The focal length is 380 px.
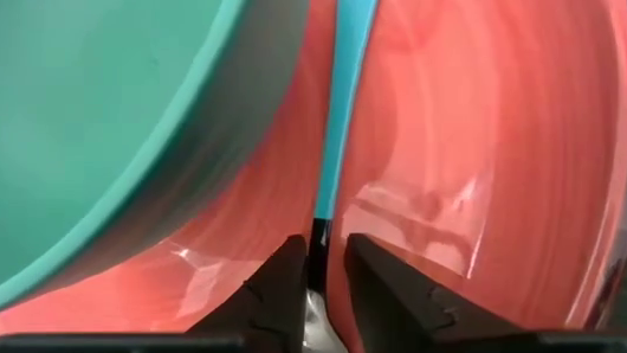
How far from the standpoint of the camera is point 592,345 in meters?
0.036

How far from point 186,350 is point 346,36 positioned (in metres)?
0.100

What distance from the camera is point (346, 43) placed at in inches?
4.49

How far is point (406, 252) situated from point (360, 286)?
2.6cm

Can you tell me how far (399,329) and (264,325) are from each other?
0.026 metres

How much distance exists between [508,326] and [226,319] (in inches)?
1.75

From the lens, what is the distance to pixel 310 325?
97 mm

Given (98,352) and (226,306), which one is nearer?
(98,352)

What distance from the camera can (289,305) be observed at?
0.215 ft

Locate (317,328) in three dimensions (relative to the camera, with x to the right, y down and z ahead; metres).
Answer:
(0.001, 0.039, 0.097)

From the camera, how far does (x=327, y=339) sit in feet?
0.319

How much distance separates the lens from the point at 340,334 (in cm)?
9.8

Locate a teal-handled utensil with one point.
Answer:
[342, 102]

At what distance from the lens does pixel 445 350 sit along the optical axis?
5.4 centimetres

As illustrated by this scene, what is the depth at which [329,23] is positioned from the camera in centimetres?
11.5

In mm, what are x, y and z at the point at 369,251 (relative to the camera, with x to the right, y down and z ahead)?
(13, 18, 92)

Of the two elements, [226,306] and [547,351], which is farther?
[226,306]
